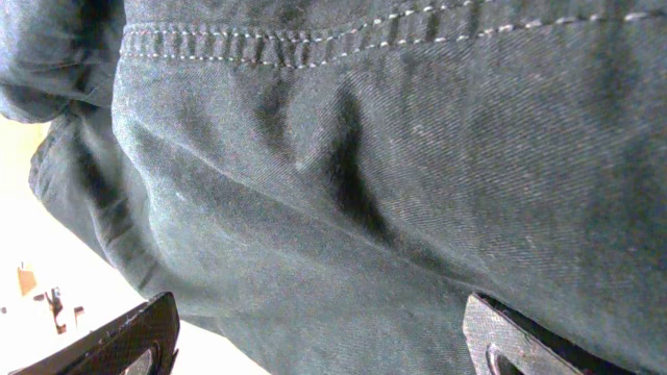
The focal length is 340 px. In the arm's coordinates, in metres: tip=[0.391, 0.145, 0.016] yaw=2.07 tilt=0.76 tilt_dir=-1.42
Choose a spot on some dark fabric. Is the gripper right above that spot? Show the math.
Dark fabric: pixel (352, 160)
Where the gripper would land: (377, 281)
Gap right in the picture ≈ 0.005 m, after correcting for the viewing angle (in raw pixels, the point is left of the landing spot)
Gap up in the picture ≈ 0.043 m
Picture right, in the arm's axes = (cos(yaw), sin(yaw)) = (cos(2.07), sin(2.07)) = (-0.479, 0.878)
Picture up, in the arm's axes = (-sin(yaw), cos(yaw)) = (-0.878, -0.479)
Move = gap right × picture right + gap up × picture up = 0.005 × (-0.479, 0.878) + 0.043 × (-0.878, -0.479) = (-0.040, -0.016) m
Target = tip + move = (0.391, 0.145) + (-0.040, -0.016) = (0.351, 0.129) m
Length of the move = √((-0.040)² + (-0.016)²) = 0.043 m
Lined up (within 0.02 m)? 0.043 ≥ 0.02, so no
